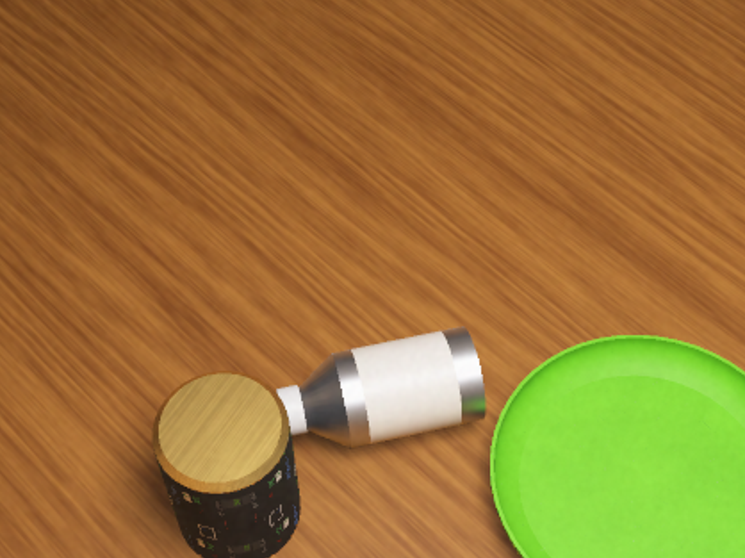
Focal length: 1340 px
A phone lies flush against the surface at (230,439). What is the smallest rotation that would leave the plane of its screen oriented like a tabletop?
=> 0 deg.
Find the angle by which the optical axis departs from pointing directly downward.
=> 34 deg.
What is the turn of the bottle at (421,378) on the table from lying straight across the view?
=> 13 deg.
